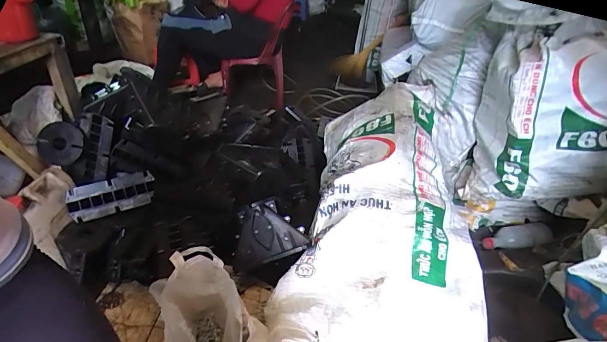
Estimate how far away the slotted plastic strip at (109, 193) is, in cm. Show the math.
Opposite edges: (66, 207), (154, 182)
Real size ≈ 23.9 cm
Size in the image = √((154 − 66)² + (207 − 182)²) = 91 px
Focal length ≈ 360 px
Distance = focal length × real size / size in the image = 360 × 23.9 / 91 = 94.5 cm
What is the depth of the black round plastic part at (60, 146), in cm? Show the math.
Opposite edges: (36, 144), (83, 144)
Real size ≈ 13.1 cm
Size in the image = 83 − 36 = 47 px
Distance = focal length × real size / size in the image = 360 × 13.1 / 47 = 100.3 cm
